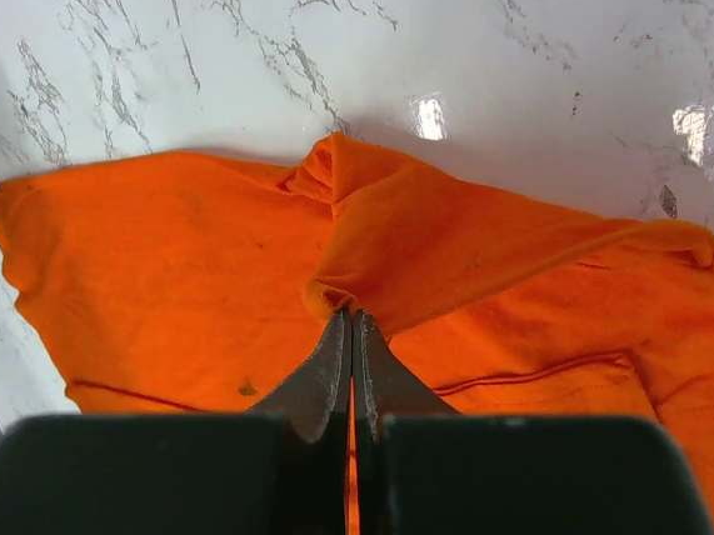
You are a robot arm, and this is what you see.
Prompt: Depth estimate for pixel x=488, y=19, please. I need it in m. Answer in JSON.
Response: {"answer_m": 0.198}

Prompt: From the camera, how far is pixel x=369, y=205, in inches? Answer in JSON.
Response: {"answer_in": 8.2}

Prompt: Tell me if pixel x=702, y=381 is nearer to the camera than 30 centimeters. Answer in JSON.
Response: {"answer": true}

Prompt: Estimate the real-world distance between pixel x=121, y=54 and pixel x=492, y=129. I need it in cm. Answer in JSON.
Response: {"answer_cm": 23.3}

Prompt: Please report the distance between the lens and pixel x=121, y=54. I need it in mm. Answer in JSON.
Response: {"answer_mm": 298}

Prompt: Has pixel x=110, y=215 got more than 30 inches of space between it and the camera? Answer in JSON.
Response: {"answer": false}

